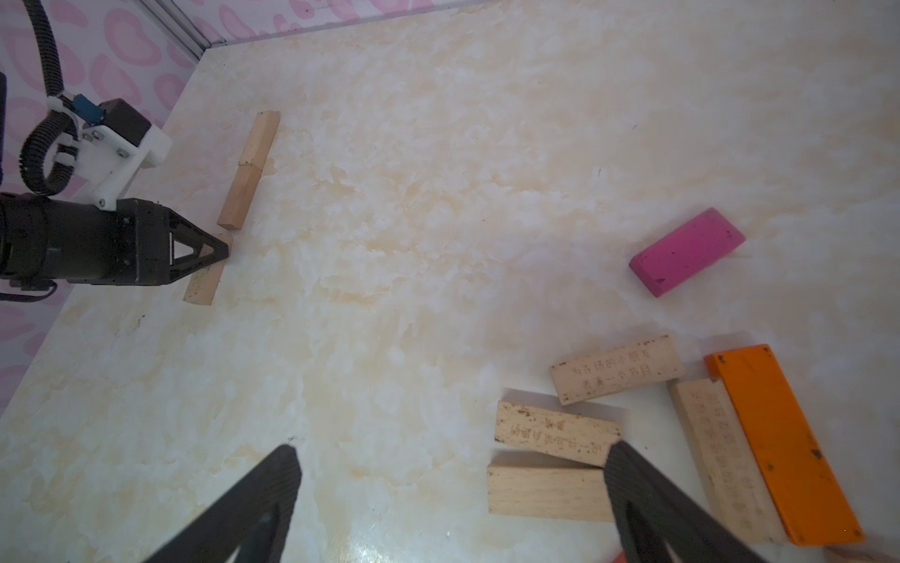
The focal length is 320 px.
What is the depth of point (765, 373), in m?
0.178
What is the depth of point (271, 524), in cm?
8.3
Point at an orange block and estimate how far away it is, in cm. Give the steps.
Pixel: (811, 503)
Endpoints: (757, 461), (812, 434)
Apparent size = sqrt((812 - 757)**2 + (461 - 434)**2) = 61 px
Actual size ~ 3.0 cm
Distance = focal length * actual size / apparent size = 320 * 3.0 / 61 = 15.7 cm
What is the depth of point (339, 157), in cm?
36.0
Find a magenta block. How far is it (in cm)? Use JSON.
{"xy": [708, 237], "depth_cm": 20.7}
